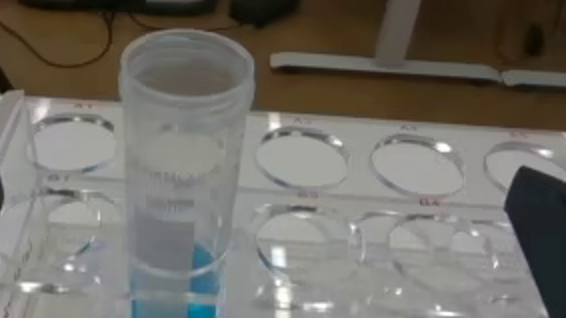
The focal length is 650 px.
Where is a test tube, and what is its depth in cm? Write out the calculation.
Location: (185, 65)
Edges: (127, 193), (235, 193)
Size in pixels = 235 - 127 = 108 px
Physical size ~ 2.7 cm
Distance = focal length * physical size / size in pixels = 650 * 2.7 / 108 = 16.3 cm
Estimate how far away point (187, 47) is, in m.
0.149
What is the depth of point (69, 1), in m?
1.839
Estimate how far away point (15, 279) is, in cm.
20.8
